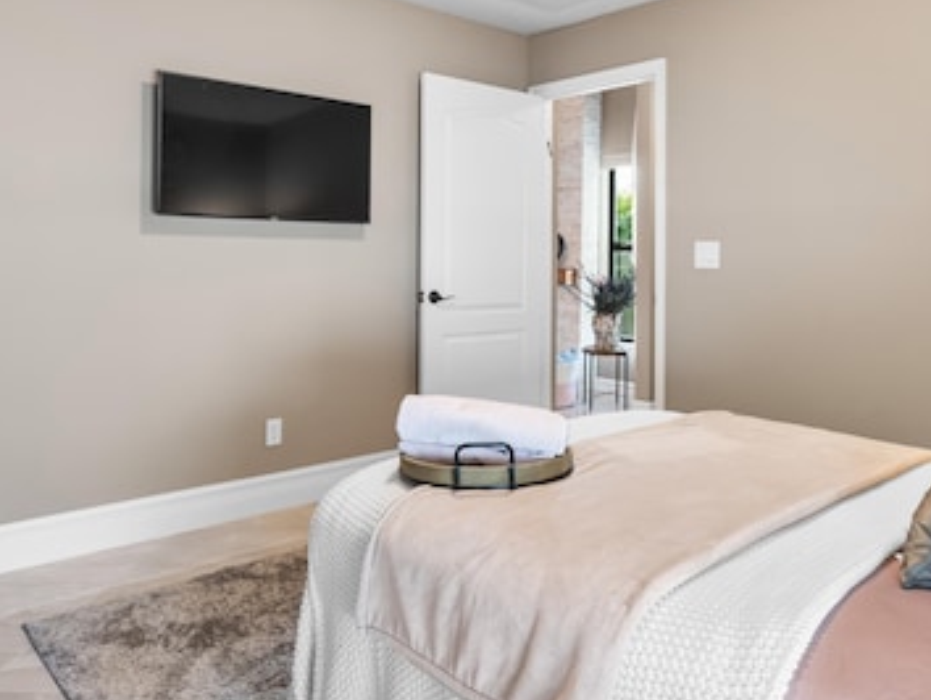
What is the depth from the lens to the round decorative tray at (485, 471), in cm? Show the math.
Edges: (398, 473), (573, 469)
Real size across the view ≈ 36.1 cm
Size in the image = √((573 − 398)² + (473 − 469)²) = 175 px
Focal length ≈ 810 px
Distance from the camera = focal length × real size ÷ size in the image = 810 × 36.1 ÷ 175 = 167.1 cm
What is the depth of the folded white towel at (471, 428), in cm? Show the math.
Edges: (396, 423), (569, 439)
Real size across the view ≈ 38.2 cm
Size in the image = √((569 − 396)² + (439 − 423)²) = 174 px
Distance from the camera = focal length × real size ÷ size in the image = 810 × 38.2 ÷ 174 = 177.8 cm
